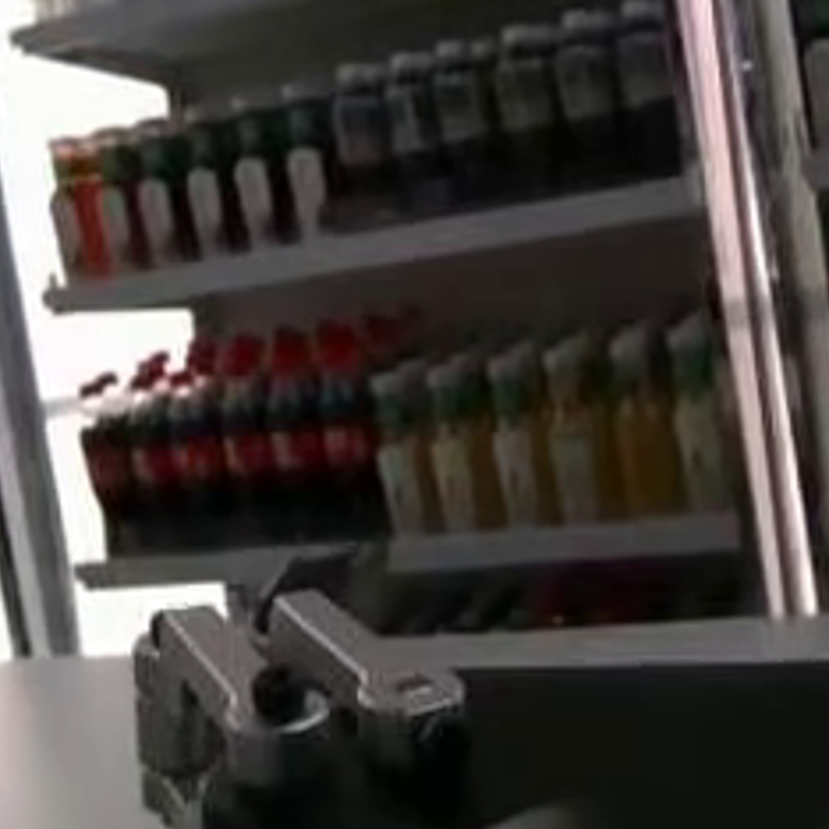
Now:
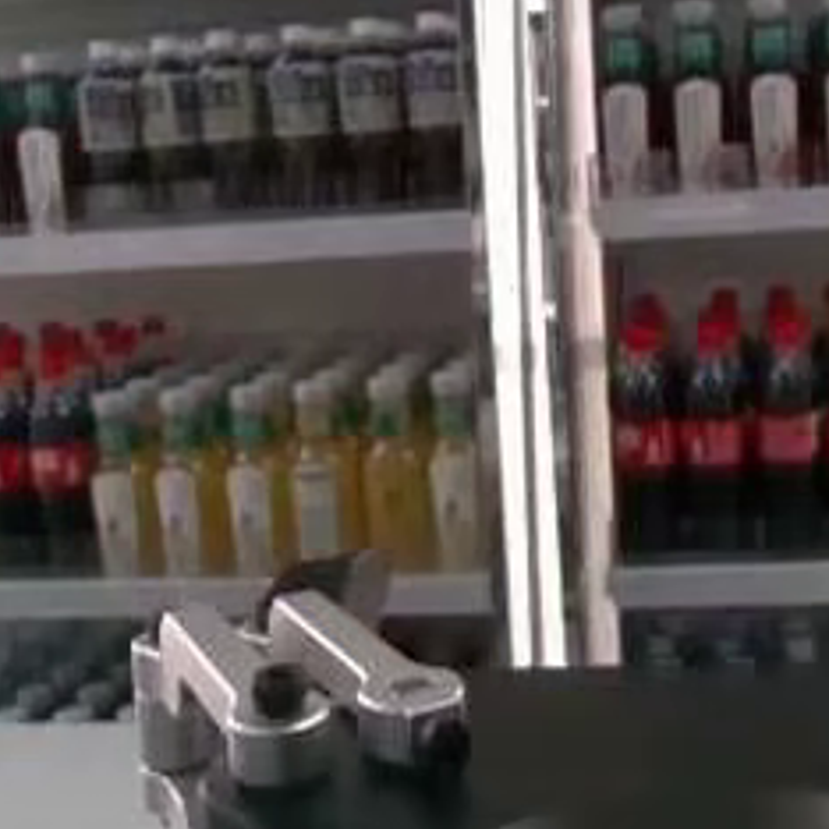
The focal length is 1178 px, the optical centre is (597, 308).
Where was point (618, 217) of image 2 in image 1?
[827, 168]
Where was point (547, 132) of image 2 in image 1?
[754, 95]
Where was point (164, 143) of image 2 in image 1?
[408, 149]
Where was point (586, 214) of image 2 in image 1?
[798, 168]
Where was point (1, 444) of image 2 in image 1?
[298, 428]
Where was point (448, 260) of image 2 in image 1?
[677, 225]
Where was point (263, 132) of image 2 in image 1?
[494, 128]
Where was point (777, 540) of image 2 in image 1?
out of view
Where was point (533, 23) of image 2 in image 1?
out of view
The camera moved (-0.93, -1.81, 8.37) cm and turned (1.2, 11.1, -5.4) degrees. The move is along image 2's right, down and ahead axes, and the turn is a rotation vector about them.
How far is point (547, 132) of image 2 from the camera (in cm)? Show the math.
Match in image 1: (754, 95)
Lens distortion: small
With the camera's turn undone = (754, 95) rotated by (-1.2, -11.1, 5.4) degrees = (543, 127)
Parallax in y = 127 − 132 = -5 px, too small to triangulate
Estimated depth ≈ 110.7 cm
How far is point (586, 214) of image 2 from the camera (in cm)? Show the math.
Match in image 1: (798, 168)
Lens distortion: small
With the camera's turn undone = (798, 168) rotated by (-1.2, -11.1, 5.4) degrees = (579, 203)
Parallax in y = 203 − 214 = -11 px
Pixels from centre = 203 − 308 = -105 px
Depth = (focal length × move down − pixels from centre × move ahead) ÷ parallax = (1178 × (-1.81) − (-105) × 8.37) ÷ (-11) = (-2132.18 − (-878.85)) ÷ (-11) = -1253.33 ÷ (-11) = 113.9 cm
